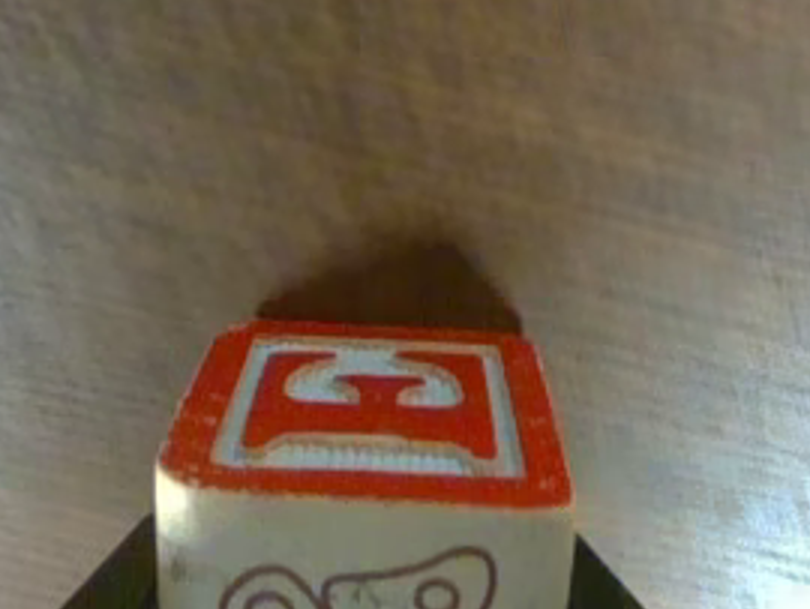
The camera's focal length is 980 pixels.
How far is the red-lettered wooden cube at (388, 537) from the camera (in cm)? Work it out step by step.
Actual size ≈ 2.9 cm
Edge pixels: (160, 537), (571, 537)
Size in the image = 571 − 160 = 411 px
Depth = focal length × actual size / size in the image = 980 × 2.9 / 411 = 6.9 cm
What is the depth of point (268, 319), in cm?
9.5
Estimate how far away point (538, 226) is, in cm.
9.0
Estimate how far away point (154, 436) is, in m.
0.10
